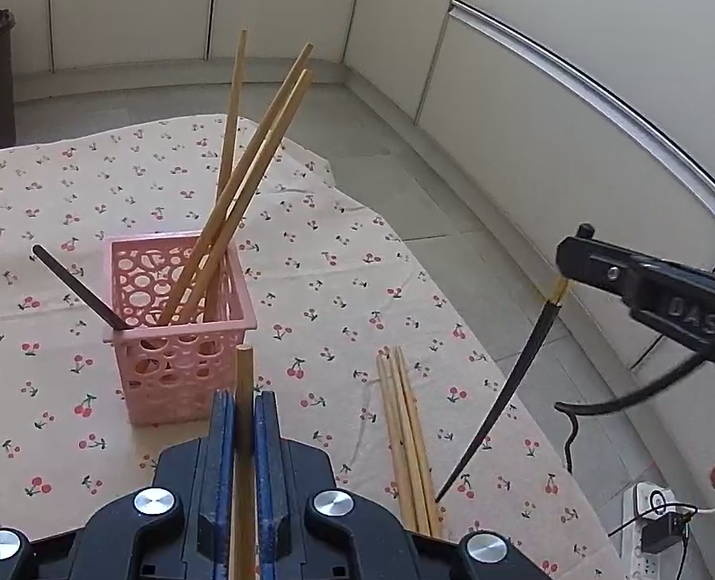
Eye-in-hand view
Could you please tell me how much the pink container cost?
I can't tell from the photo.
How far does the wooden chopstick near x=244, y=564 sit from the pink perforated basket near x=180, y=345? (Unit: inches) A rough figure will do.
6 inches
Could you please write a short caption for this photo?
A robot gripper holds a wooden stick near a pink basket on a cherry-print cloth.
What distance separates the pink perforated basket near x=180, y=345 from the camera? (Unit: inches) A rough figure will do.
9 inches
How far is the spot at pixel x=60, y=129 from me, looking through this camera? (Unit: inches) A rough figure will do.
37 inches
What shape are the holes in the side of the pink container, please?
The holes are round and come in various sizes.
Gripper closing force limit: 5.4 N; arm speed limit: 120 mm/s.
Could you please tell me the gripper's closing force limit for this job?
The gripper's closing force limit is 5.4 N.
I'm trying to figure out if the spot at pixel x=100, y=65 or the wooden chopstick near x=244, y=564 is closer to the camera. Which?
the wooden chopstick near x=244, y=564
